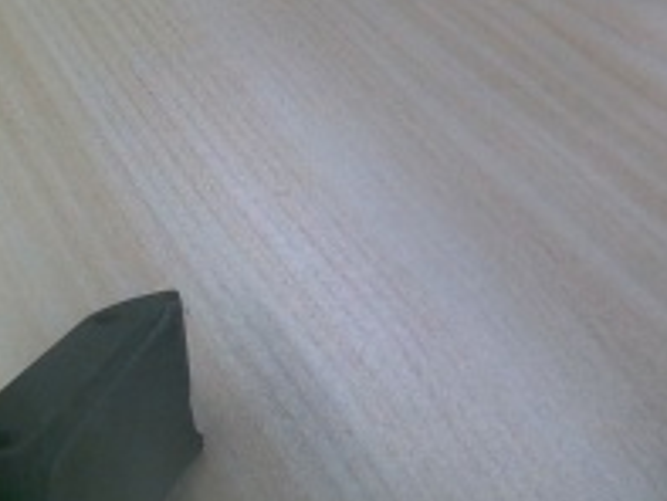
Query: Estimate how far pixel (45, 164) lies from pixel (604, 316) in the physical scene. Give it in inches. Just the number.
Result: 3.8
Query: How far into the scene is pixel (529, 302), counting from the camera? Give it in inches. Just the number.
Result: 4.3
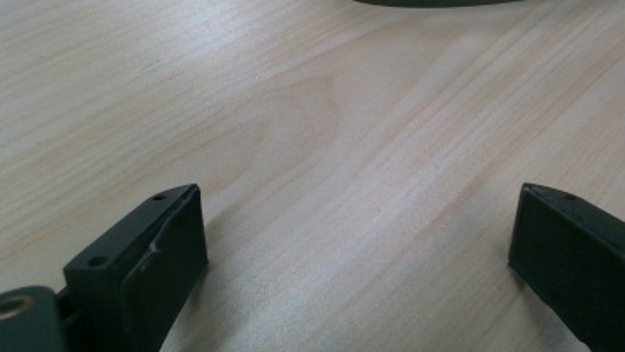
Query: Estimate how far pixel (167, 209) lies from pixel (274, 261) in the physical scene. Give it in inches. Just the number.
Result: 1.8
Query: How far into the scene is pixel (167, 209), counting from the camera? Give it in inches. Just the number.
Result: 3.1
